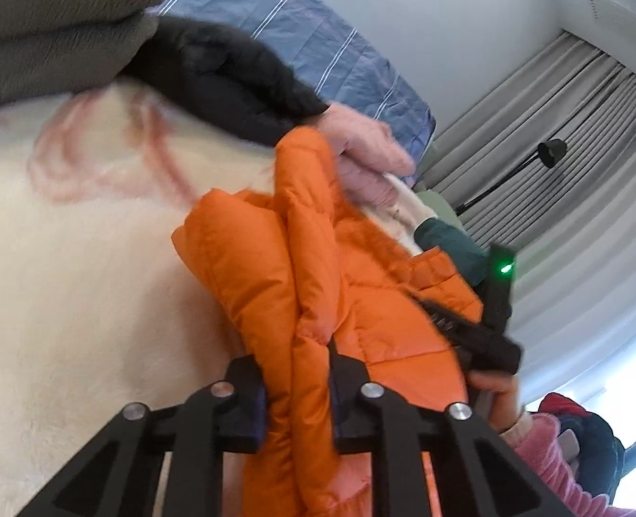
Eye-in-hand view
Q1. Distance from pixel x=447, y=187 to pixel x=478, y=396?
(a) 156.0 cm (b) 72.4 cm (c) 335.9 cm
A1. a

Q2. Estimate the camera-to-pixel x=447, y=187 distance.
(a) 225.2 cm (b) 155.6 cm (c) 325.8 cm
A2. b

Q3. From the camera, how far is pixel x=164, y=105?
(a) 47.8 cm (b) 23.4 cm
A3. b

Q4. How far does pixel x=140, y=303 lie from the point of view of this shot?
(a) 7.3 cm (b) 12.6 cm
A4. b

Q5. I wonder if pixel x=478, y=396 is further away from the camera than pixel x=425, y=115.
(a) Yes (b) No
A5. b

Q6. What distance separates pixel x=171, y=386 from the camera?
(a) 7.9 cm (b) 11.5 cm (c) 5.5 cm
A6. b

